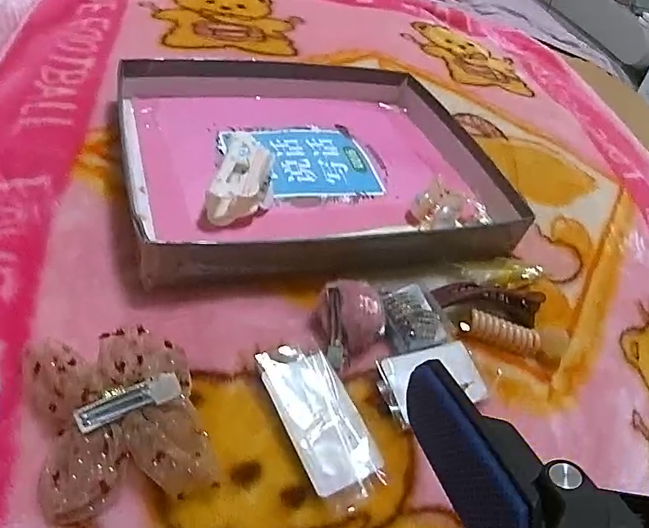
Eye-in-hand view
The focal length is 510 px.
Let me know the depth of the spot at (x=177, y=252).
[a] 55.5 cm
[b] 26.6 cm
b

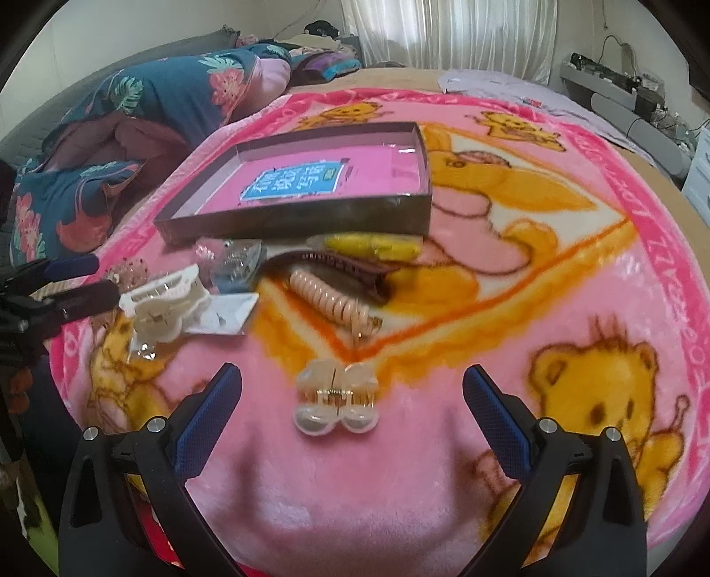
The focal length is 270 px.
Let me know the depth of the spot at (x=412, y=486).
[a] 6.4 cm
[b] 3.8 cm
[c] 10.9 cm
c

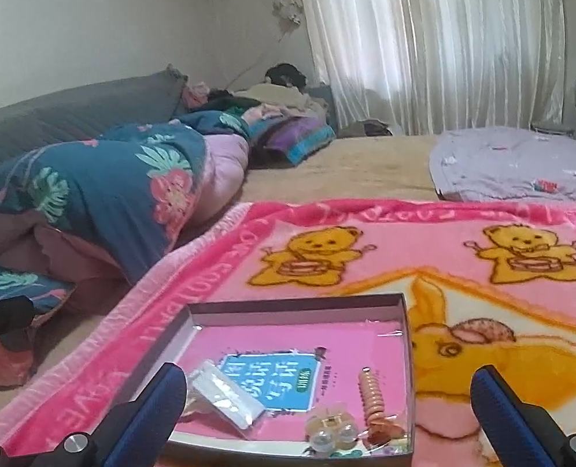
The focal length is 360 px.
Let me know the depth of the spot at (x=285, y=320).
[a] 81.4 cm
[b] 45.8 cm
b

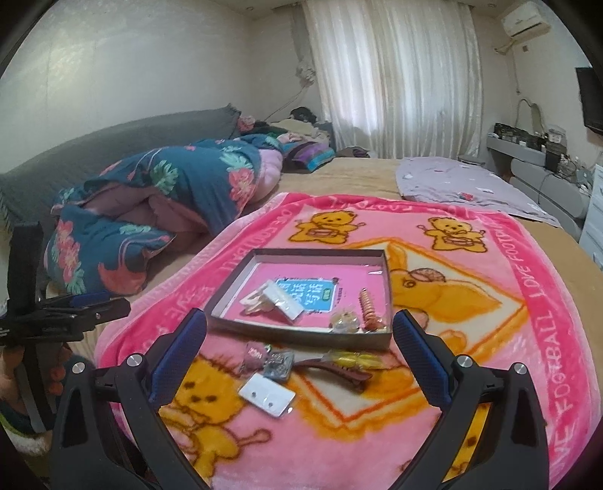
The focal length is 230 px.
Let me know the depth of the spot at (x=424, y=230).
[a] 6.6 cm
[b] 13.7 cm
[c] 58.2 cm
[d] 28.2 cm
c

